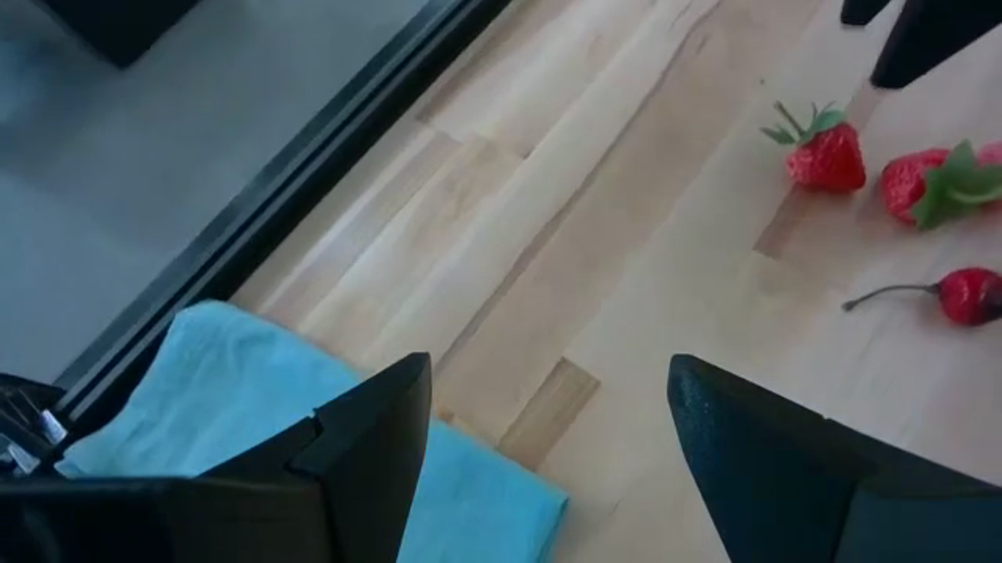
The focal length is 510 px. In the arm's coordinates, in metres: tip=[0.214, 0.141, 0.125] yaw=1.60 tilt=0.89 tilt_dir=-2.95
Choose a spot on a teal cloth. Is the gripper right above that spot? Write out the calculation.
Teal cloth: pixel (238, 377)
Spot straight below the gripper: (590, 476)
Offset right in the image ≈ -0.180 m
Offset up in the image ≈ 0.055 m
Image right, in the arm's axes = (cos(yaw), sin(yaw)) = (cos(1.60), sin(1.60)) = (-0.029, 1.000)
Image up, in the arm's axes = (-sin(yaw), cos(yaw)) = (-1.000, -0.029)
Move = offset right * image right + offset up * image up = -0.180 * (-0.029, 1.000) + 0.055 * (-1.000, -0.029) = (-0.050, -0.182) m
Target = tip + move = (0.214, 0.141) + (-0.050, -0.182) = (0.164, -0.041) m
Length of the move = sqrt((-0.050)^2 + (-0.182)^2) = 0.189 m
Lined up (within 0.02 m)? 0.189 >= 0.02, so no
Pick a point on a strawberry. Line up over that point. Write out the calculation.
Strawberry: pixel (941, 182)
Spot straight below the gripper: (590, 476)
Offset right in the image ≈ 0.156 m
Offset up in the image ≈ 0.102 m
Image right, in the arm's axes = (cos(yaw), sin(yaw)) = (cos(1.60), sin(1.60)) = (-0.029, 1.000)
Image up, in the arm's axes = (-sin(yaw), cos(yaw)) = (-1.000, -0.029)
Move = offset right * image right + offset up * image up = 0.156 * (-0.029, 1.000) + 0.102 * (-1.000, -0.029) = (-0.107, 0.153) m
Target = tip + move = (0.214, 0.141) + (-0.107, 0.153) = (0.107, 0.294) m
Length of the move = sqrt((-0.107)^2 + 0.153^2) = 0.187 m
Already lined up (within 0.02 m)? 0.187 >= 0.02, so no
